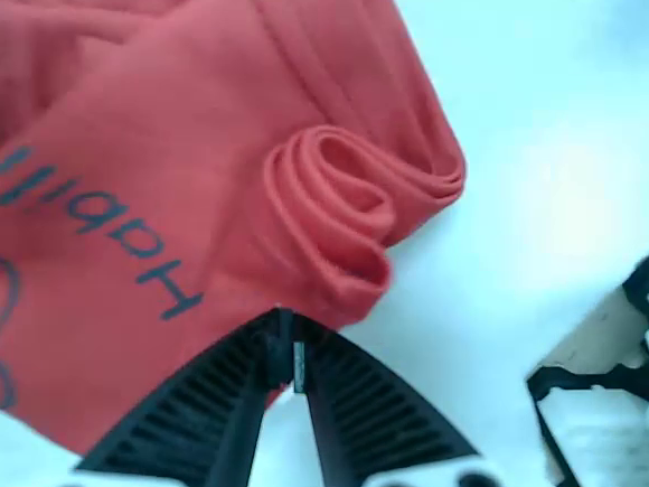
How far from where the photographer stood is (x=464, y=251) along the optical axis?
16.8cm

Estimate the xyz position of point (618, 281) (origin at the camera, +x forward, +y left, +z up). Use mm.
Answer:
(173, -99, -13)

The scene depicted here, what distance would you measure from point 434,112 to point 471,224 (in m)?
0.041

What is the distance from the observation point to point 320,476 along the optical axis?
21.7 cm

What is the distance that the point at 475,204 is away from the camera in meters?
0.161

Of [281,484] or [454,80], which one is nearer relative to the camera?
[454,80]

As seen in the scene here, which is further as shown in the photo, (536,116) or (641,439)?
(641,439)

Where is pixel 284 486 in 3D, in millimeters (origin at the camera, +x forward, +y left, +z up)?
(219, 17, -106)

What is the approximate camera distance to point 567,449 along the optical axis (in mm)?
190

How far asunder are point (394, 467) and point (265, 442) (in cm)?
14.1

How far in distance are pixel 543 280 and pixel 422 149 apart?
0.067 metres

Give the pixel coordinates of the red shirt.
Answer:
(128, 208)

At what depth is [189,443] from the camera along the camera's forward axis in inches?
3.36

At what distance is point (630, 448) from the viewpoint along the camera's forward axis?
0.184 meters

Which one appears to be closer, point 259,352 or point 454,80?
point 259,352

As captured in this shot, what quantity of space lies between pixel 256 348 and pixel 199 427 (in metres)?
0.027

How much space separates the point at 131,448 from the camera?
84 mm

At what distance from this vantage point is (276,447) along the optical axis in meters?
0.209
